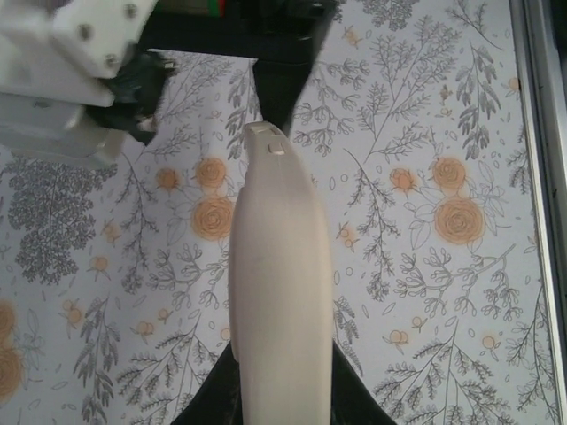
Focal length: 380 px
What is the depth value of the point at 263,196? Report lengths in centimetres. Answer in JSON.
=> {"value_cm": 7}
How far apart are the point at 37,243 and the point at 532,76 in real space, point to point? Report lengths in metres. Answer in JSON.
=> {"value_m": 0.46}
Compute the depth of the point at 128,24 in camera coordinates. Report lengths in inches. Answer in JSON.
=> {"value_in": 4}
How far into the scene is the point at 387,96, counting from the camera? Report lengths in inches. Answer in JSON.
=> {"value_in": 14}
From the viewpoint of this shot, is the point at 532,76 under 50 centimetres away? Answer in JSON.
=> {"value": true}
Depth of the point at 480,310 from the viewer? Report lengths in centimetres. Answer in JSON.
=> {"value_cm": 30}
